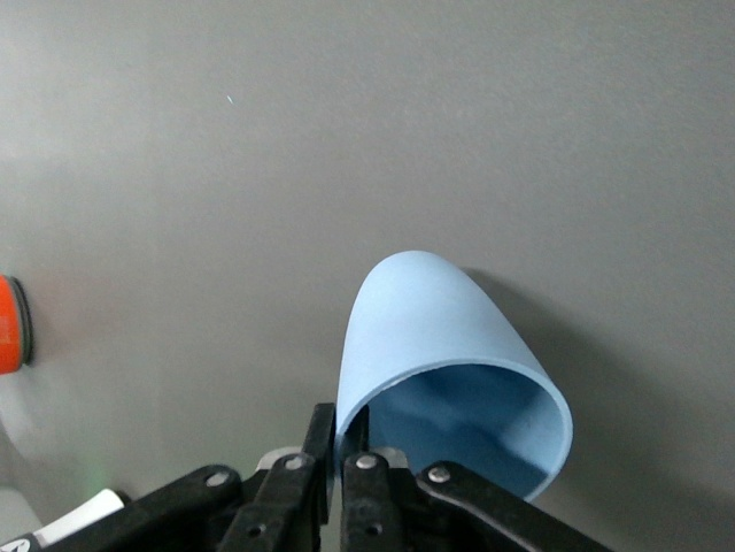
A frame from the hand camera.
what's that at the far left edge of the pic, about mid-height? It's part of an orange, rounded object with a dark rim, but most of it is out of frame so I can't say what it is.
Next, the distance between the point at 277,132 and the cup @ 427,328. Report lengths in cm. Round it. Return JSON. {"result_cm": 23}
Do you think the cup @ 427,328 or the point at 147,424 is closer to the camera? Return JSON. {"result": "cup @ 427,328"}
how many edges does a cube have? 12 edges
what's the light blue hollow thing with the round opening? It looks like a plain cup lying on its side.
what depth is the point at 59,115 at
Report lengths in cm. Round it. Return JSON. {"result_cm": 59}
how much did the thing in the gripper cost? Can't tell, the photo doesn't show a price.
